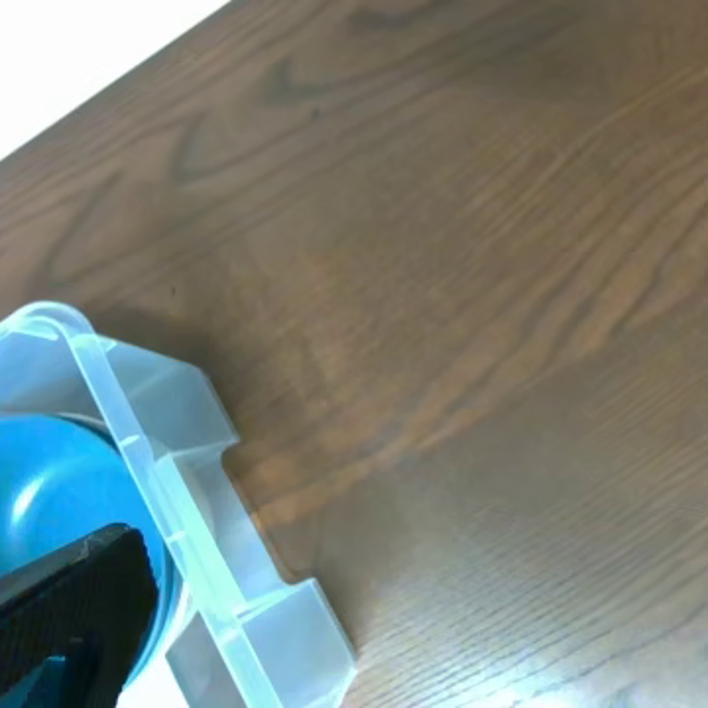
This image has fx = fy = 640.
shift to point the jaws at the container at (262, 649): left: 9 cm, down: 19 cm
the blue bowl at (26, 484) depth along approach from the fingertips: 24 cm
the blue bowl L-R distance from jaws: left: 26 cm
